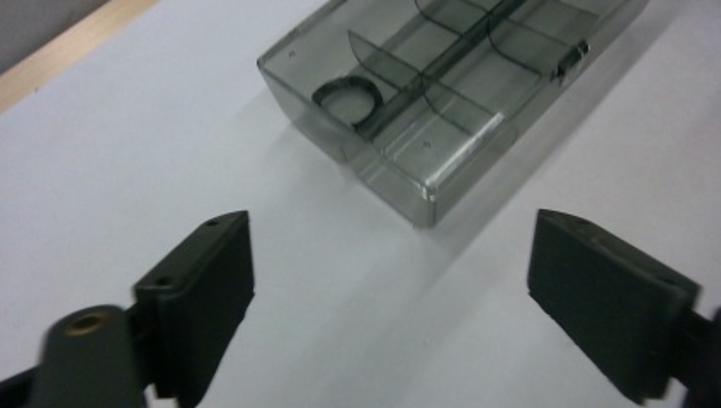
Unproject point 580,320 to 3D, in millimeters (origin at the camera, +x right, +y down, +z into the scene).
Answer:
(48, 25, 80)

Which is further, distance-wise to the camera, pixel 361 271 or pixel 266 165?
pixel 266 165

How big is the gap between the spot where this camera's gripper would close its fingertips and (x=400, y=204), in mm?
74

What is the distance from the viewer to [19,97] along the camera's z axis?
33.5cm

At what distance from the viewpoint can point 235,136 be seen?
238mm

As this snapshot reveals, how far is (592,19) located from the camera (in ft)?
0.749

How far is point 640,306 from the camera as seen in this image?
6.5 cm

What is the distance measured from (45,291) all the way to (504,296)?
250 mm

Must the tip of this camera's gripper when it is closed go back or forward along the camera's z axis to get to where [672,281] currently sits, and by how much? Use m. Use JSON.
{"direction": "back", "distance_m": 0.051}

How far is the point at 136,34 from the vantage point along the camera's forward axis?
12.20 inches

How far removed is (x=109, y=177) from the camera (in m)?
0.242

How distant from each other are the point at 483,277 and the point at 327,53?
0.535 ft

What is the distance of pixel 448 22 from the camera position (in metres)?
0.240

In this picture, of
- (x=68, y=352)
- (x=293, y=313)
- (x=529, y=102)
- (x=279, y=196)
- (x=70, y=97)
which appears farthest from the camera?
(x=70, y=97)

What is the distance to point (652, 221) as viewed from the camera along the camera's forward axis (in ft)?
0.556

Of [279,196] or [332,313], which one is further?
[279,196]

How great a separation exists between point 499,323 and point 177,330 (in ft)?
0.456

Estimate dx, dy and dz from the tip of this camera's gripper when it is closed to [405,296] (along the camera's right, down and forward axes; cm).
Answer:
(1.2, 3.6, 6.1)

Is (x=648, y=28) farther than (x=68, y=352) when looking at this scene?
Yes

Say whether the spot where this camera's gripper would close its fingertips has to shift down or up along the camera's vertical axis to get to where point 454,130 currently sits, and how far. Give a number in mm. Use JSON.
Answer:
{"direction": "up", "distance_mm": 50}

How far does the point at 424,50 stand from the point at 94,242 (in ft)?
0.780

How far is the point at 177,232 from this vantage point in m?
0.213

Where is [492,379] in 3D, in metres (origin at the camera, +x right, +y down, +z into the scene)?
(0.055, 0.073, 0.153)

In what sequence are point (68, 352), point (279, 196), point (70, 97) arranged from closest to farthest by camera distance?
point (68, 352) → point (279, 196) → point (70, 97)

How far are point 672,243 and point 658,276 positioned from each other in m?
0.134

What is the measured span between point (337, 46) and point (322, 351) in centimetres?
18.0

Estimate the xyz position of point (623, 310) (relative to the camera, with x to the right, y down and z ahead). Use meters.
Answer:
(0.049, 0.020, 0.068)
